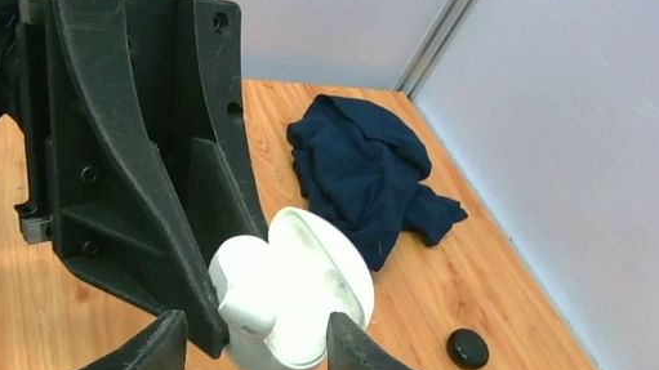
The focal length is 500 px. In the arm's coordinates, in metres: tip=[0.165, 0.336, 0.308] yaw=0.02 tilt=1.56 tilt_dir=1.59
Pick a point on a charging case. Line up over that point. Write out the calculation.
Charging case: pixel (279, 286)
Where the gripper would land: (255, 324)
Error right in the picture ≈ 0.005 m
Error up in the picture ≈ 0.009 m
Picture right, in the arm's axes = (cos(yaw), sin(yaw)) = (cos(0.02), sin(0.02)) = (1.000, 0.020)
Picture up, in the arm's axes = (-sin(yaw), cos(yaw)) = (-0.020, 1.000)
Move = error right × picture right + error up × picture up = 0.005 × (1.000, 0.020) + 0.009 × (-0.020, 1.000) = (0.005, 0.009) m
Goal = tip + move = (0.165, 0.336) + (0.005, 0.009) = (0.170, 0.345) m
Distance to move = √(0.005² + 0.009²) = 0.010 m
Lined up before the move (within 0.02 m)? 0.010 < 0.02, so yes
